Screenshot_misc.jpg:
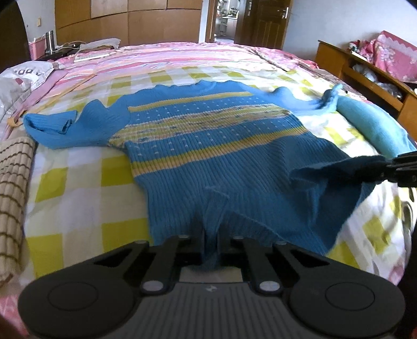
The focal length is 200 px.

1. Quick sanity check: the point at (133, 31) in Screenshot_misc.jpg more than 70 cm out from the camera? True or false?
true
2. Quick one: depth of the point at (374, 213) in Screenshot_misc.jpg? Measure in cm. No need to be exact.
24 cm
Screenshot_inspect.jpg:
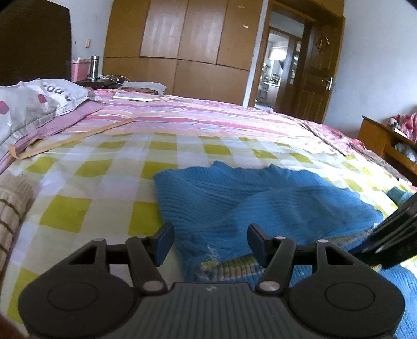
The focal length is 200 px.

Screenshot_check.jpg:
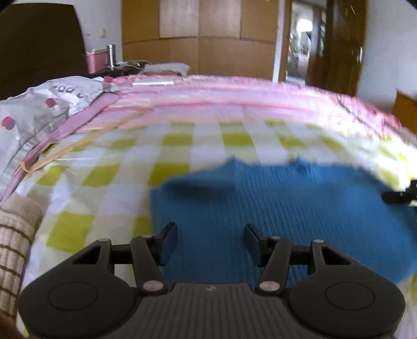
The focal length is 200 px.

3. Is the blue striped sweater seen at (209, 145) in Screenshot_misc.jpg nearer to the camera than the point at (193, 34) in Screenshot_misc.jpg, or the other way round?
the blue striped sweater seen at (209, 145) in Screenshot_misc.jpg
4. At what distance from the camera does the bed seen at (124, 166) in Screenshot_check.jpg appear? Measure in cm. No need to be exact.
29 cm
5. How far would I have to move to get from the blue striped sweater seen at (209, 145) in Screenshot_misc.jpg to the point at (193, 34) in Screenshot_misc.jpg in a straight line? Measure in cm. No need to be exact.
232 cm
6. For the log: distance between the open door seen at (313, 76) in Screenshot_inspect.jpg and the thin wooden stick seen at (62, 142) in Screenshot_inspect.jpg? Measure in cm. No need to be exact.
305 cm
